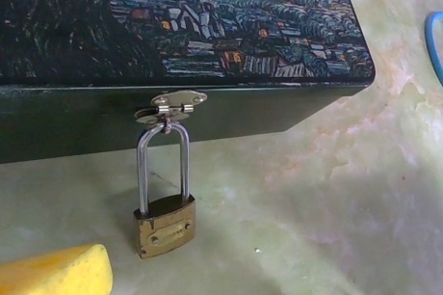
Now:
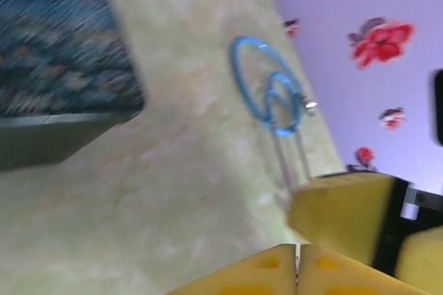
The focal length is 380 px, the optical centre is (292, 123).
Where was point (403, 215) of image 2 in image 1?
out of view
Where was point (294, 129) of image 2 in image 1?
out of view
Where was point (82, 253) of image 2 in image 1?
[302, 216]
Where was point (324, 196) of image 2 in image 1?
moved
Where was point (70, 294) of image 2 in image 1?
[295, 252]
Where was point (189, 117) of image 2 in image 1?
[388, 94]
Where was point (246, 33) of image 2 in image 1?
[439, 8]
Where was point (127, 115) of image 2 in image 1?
[360, 86]
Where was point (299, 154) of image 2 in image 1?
out of view
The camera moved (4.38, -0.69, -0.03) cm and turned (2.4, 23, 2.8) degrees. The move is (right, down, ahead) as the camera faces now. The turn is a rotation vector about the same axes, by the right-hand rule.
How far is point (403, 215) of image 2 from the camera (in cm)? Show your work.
Match in image 1: out of view, so can't triangulate
Estimated depth ≈ 20.4 cm
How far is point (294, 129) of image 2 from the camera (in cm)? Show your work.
Match in image 1: out of view, so can't triangulate
Estimated depth ≈ 53.2 cm
